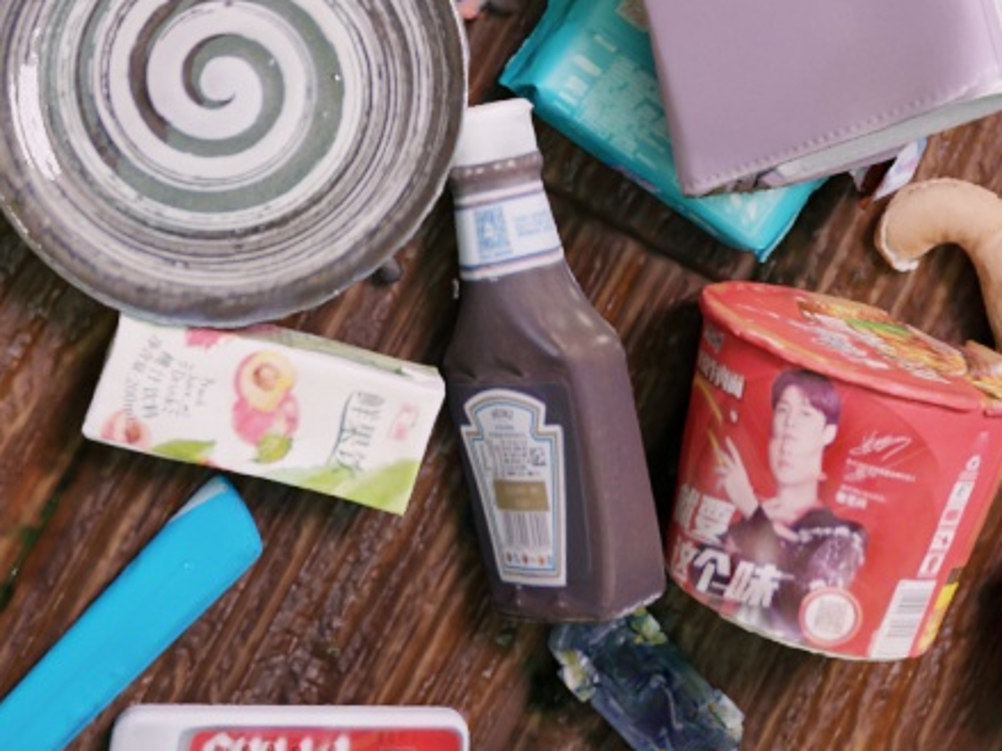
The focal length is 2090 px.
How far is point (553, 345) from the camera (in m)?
0.77
